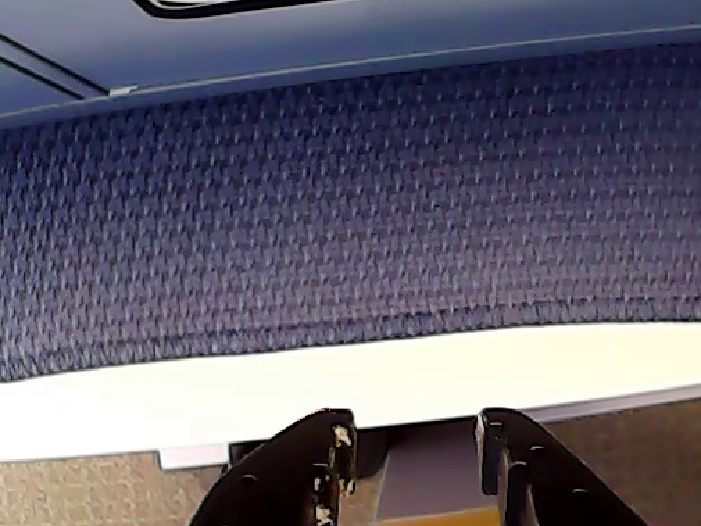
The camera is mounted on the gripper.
Quick one: depth of the spot at pixel (365, 253)? Reply in plain English. That's 36.7 centimeters.
Quick one: depth of the spot at pixel (490, 247)? Reply in plain English. That's 36.4 centimeters.
Quick one: depth of the spot at pixel (436, 286)? Reply in plain English. That's 36.7 centimeters.
Quick one: depth of the spot at pixel (426, 293)? Reply in plain English. That's 36.8 centimeters.
